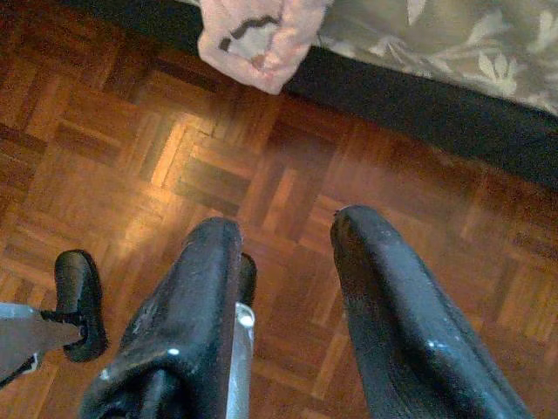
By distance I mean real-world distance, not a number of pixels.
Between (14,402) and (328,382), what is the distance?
0.595 m

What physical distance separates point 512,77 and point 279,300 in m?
0.510

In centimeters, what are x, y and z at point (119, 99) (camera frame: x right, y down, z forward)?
(-30.1, -20.6, 67.3)

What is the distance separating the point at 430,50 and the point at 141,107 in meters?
0.516

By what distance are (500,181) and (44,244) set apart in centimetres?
89.8

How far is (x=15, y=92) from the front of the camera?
67.2cm

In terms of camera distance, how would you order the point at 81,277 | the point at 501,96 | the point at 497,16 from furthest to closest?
the point at 81,277 > the point at 501,96 > the point at 497,16

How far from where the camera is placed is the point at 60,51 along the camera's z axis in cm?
67.2

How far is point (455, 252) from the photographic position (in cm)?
68.5

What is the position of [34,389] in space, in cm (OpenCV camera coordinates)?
(-45.6, 34.7, 66.6)

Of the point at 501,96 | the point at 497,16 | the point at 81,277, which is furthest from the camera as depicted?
the point at 81,277

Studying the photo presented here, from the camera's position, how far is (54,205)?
0.670 meters

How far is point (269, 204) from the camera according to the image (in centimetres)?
68.2

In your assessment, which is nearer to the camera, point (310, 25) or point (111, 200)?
point (310, 25)

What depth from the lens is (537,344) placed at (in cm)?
69.2

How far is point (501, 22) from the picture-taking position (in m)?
0.339

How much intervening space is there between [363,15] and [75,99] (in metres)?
0.566

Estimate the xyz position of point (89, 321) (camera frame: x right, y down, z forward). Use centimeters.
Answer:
(-33.8, 21.0, 63.7)

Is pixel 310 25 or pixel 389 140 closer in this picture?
pixel 310 25

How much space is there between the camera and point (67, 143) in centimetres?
67.2

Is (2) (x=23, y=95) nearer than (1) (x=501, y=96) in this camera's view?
No

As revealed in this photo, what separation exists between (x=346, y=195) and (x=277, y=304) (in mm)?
251

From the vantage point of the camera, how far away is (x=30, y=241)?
0.668 metres
